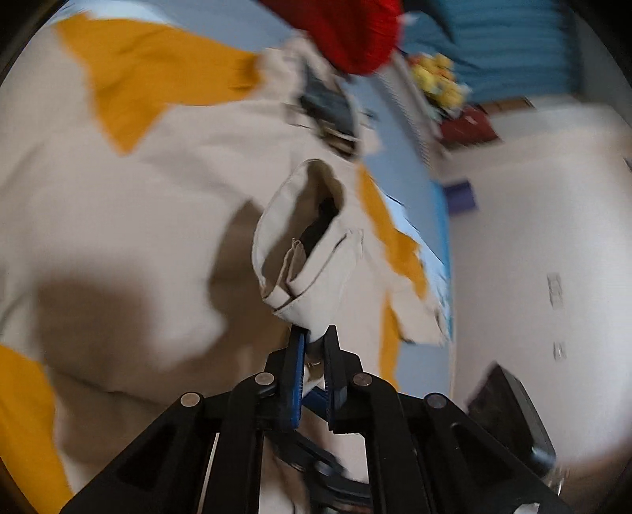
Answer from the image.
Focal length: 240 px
Query: Between the spot at <172, 255> and the spot at <433, 158>, what's closest to the camera?
Result: spot at <172, 255>
Query: Between the spot at <420, 383> and the spot at <220, 71>, what's closest to the camera?
Result: spot at <220, 71>
Query: Between the spot at <404, 165> and the spot at <370, 382>, what's closest to the camera?
Result: spot at <370, 382>
Query: Please report the distance between the lens and the spot at <195, 237>. Measure in cm. Leave out the unit.
Result: 15
Query: How far are the spot at <370, 382> and the spot at <433, 158> from each other, in cm? Leave out the unit.
Result: 157
Query: Tell me how far it is between the spot at <220, 71> and the spot at <195, 237>. Measure in cm. Leave out the unit.
Result: 19
Query: The spot at <404, 165> is how far from the spot at <172, 255>, in cm? Leave out the unit.
Result: 78
